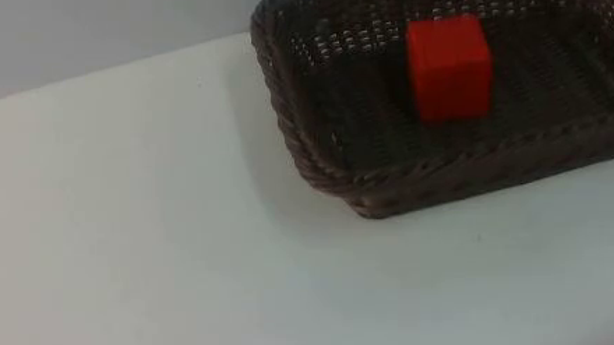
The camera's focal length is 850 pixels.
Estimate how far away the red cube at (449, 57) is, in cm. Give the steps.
Physical span ≈ 6.7 cm
Edge pixels: (445, 19), (457, 117)
Span in pixels = √((457 - 445)² + (117 - 19)²) = 99 px
Distance from the camera = focal length · physical span / span in pixels = 850 · 6.7 / 99 = 57.5 cm
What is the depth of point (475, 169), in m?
0.524
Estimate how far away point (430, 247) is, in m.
0.557
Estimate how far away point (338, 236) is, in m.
0.564
